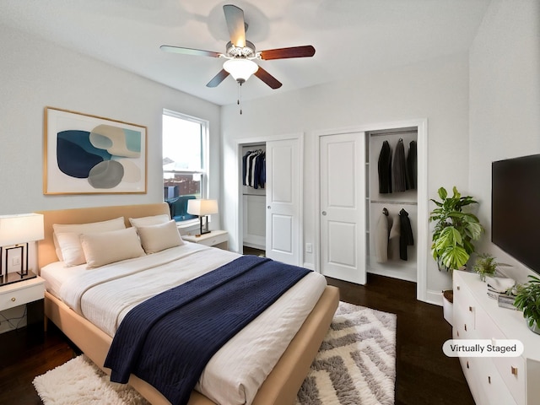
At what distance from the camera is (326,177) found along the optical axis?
342cm

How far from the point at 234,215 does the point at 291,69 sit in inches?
95.8

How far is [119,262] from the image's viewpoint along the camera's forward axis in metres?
2.29

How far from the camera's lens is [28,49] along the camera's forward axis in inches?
86.7

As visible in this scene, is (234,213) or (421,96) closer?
(421,96)

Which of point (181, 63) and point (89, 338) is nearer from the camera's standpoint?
point (89, 338)

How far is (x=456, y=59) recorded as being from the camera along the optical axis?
2551 millimetres

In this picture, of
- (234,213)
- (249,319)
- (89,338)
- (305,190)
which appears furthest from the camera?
(234,213)

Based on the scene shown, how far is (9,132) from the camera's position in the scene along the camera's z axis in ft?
7.02

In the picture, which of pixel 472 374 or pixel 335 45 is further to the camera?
pixel 335 45

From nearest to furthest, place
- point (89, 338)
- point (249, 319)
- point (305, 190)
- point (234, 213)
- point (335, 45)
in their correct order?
point (249, 319), point (89, 338), point (335, 45), point (305, 190), point (234, 213)

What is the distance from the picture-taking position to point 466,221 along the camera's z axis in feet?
7.29

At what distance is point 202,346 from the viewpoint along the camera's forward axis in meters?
1.17

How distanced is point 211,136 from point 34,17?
2377 mm

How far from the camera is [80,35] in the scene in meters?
2.24

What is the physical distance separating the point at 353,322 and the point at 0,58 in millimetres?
3931

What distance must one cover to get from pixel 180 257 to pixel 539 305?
8.25 feet

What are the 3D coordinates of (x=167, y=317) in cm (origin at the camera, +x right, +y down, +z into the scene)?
(-59, 67, 139)

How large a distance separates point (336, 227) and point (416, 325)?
1.45 meters

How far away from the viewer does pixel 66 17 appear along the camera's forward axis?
201 cm

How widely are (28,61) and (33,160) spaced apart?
0.91 m

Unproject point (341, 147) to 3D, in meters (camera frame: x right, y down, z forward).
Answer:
(0.98, -0.76, 3.29)

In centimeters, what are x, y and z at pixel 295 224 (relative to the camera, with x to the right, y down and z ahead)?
(40, 35, 371)
